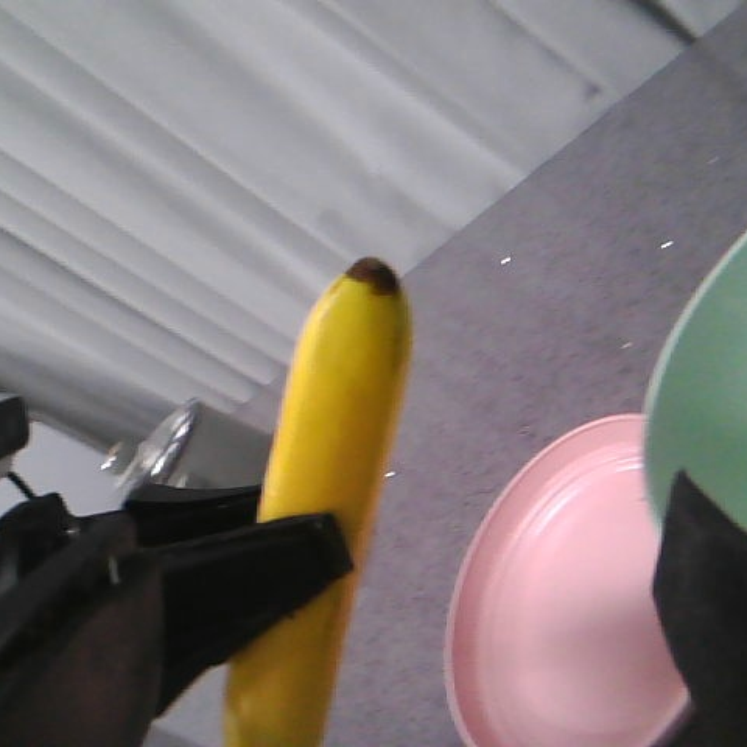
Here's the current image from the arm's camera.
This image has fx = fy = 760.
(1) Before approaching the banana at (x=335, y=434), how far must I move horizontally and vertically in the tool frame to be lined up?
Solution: Left: 2.0 centimetres, then down: 3.6 centimetres.
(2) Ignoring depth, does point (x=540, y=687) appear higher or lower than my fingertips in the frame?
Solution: Lower.
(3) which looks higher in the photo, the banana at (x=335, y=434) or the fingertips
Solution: The banana at (x=335, y=434).
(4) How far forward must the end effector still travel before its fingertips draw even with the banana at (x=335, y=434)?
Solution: 11.6 centimetres.
